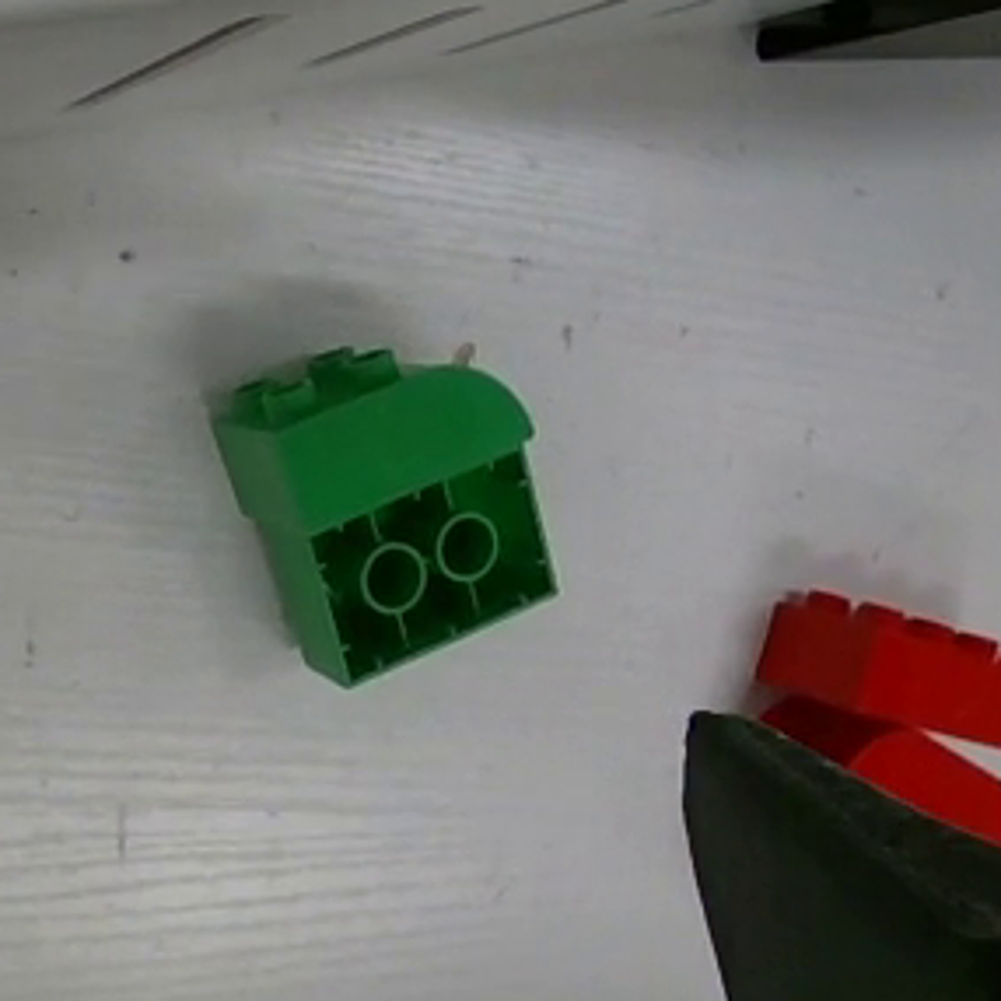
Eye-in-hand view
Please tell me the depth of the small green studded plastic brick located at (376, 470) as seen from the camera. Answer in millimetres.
235mm
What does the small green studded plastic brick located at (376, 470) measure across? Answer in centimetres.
5.2cm
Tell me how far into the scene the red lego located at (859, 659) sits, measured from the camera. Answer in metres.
0.293m
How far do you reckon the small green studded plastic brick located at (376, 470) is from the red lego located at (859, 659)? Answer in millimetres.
125mm
